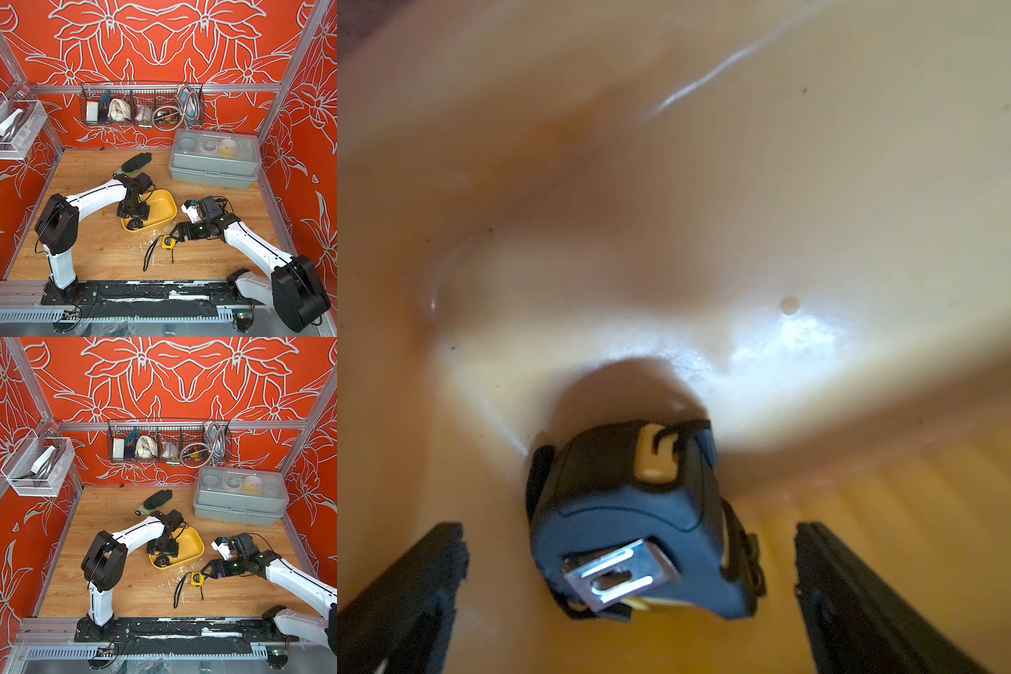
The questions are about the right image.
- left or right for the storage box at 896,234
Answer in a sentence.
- Relative to my fingers, the storage box at 896,234 is on my right.
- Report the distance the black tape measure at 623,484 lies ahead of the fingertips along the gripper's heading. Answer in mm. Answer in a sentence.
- Counting only the direction the gripper points, the black tape measure at 623,484 is ahead of the jaw tips by 15 millimeters.
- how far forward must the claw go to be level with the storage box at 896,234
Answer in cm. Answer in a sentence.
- Counting only the direction the gripper points, the storage box at 896,234 is ahead of the jaw tips by 4.4 centimeters.
